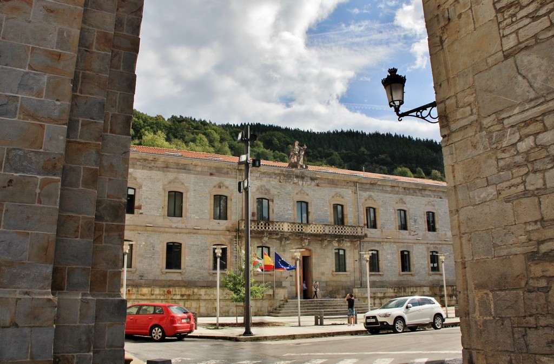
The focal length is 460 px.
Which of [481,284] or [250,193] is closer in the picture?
[481,284]

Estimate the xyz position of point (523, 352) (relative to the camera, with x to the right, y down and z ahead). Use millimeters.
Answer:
(3093, 2142, 5816)

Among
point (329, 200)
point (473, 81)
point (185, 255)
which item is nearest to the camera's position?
point (473, 81)

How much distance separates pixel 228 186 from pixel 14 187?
25.1 metres

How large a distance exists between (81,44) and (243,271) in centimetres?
1951

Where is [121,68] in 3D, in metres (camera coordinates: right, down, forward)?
(-2.01, -1.48, 6.02)

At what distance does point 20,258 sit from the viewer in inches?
180

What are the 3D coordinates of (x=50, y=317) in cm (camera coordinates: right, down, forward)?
(-222, 134, 455)

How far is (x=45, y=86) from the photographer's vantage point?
5020 mm

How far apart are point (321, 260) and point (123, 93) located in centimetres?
2661

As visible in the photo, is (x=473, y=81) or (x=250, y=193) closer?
(x=473, y=81)

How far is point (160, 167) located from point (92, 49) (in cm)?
2296

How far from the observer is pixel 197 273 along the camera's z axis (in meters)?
27.9

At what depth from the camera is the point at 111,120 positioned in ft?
19.0

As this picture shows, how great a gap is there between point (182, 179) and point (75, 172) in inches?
931

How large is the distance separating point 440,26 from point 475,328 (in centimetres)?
479

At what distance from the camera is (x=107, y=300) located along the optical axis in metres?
5.32

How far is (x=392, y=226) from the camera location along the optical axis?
1355 inches

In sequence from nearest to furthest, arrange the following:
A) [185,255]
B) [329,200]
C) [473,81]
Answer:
[473,81]
[185,255]
[329,200]

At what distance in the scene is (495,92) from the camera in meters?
6.62

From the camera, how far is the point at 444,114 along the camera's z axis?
291 inches

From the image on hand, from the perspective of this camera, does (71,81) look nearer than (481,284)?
Yes

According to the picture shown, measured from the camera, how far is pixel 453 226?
704cm
